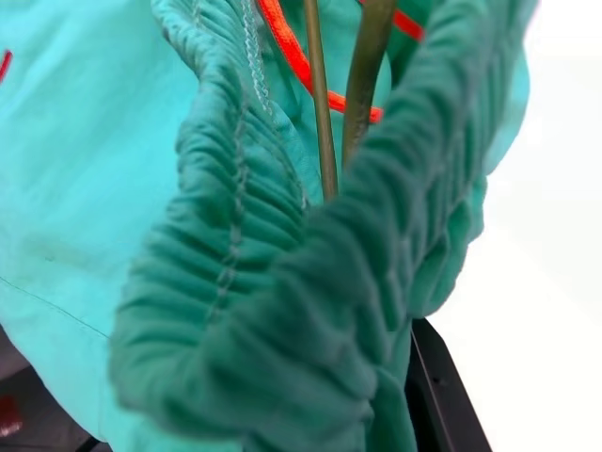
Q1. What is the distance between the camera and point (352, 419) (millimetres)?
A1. 63

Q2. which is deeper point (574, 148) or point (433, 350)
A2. point (574, 148)

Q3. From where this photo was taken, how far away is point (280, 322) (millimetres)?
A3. 63

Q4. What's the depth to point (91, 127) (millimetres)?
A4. 126

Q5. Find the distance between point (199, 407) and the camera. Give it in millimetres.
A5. 59

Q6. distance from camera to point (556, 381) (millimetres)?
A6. 193

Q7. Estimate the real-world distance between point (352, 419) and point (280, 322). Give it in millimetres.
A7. 21

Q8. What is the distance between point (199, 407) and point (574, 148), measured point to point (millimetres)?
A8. 243

